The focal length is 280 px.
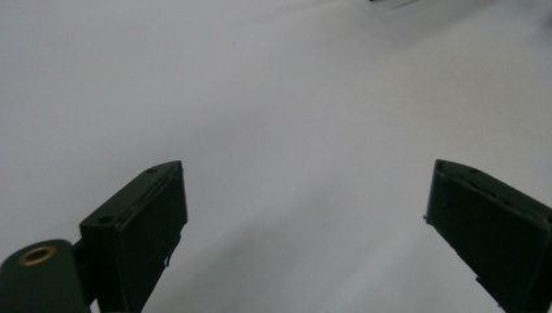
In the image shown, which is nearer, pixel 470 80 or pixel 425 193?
pixel 425 193

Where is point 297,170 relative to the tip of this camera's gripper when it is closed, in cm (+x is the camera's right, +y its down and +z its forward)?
(0.3, 0.0, 5.3)

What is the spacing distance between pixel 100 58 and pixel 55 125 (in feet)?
0.226

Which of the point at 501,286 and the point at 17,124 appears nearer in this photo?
the point at 501,286

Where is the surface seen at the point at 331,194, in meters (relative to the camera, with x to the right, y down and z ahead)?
(0.031, 0.021, 0.158)

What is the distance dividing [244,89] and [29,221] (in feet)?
0.463

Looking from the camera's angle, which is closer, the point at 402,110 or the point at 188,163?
the point at 188,163

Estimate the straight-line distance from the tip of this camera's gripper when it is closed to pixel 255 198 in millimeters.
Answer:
46

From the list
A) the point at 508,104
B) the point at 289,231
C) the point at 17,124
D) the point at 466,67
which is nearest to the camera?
the point at 289,231

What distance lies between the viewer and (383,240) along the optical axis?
145 mm

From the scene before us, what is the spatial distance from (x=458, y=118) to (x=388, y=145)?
71 mm

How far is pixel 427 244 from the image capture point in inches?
5.76

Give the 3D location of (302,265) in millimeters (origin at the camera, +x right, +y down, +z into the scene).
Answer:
(12, 51, 133)

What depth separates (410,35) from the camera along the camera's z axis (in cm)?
27.9

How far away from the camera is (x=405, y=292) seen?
5.14 inches

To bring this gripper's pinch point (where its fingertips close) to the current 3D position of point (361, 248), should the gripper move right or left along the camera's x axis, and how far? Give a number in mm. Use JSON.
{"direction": "right", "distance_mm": 33}

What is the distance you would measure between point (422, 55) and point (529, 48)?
130 millimetres

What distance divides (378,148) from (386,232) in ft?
0.191

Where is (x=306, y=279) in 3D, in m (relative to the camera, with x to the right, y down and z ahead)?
(0.014, 0.056, 0.130)

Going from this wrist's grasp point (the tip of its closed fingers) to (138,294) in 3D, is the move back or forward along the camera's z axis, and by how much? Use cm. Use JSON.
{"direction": "back", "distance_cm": 4.6}

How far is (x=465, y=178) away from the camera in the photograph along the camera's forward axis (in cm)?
7.8

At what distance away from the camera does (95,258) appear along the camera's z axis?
0.061 meters

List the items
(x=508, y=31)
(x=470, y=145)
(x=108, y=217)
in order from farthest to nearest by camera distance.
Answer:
(x=508, y=31), (x=470, y=145), (x=108, y=217)

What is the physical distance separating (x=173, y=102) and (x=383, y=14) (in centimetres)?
24.3

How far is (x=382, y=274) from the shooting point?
0.135 metres

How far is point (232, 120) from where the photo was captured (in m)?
0.184

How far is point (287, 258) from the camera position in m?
0.134
